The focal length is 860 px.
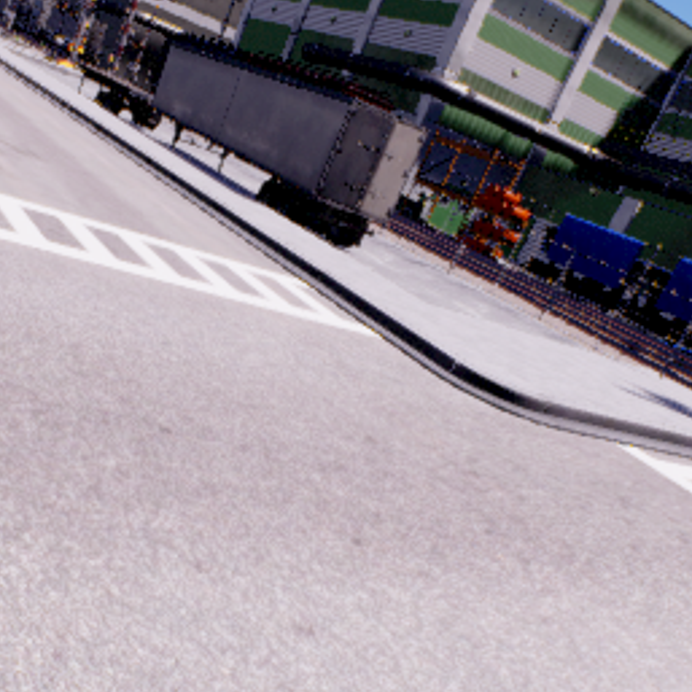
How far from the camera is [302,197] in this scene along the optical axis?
25324 millimetres

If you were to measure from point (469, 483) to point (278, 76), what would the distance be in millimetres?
21281

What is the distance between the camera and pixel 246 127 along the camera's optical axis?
28808 millimetres

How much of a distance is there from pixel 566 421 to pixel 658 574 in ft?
17.0

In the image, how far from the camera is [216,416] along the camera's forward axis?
26.0ft

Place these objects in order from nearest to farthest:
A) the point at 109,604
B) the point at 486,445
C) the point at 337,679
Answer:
the point at 109,604, the point at 337,679, the point at 486,445

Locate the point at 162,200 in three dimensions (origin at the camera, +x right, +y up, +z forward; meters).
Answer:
(-4.31, 3.32, 19.70)

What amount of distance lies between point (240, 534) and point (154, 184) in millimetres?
17348

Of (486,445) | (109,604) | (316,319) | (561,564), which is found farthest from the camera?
(316,319)

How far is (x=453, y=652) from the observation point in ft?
18.5

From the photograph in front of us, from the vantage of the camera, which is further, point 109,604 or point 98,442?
point 98,442

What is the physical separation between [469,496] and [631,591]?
165 cm

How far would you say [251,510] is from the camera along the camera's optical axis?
250 inches

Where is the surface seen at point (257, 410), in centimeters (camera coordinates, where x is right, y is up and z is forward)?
(-93, -66, 855)

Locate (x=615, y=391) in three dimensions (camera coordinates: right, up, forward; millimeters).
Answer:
(5050, -955, 17690)

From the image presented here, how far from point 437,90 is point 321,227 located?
66.6 ft

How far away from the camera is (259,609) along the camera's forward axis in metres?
5.09

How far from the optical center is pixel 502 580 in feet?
23.4

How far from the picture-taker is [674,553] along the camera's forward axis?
993 centimetres

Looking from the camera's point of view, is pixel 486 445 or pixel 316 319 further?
pixel 316 319

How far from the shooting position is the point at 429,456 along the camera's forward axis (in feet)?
31.3

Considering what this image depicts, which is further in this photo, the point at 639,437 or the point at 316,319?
the point at 639,437

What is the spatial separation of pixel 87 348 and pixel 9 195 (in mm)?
6506
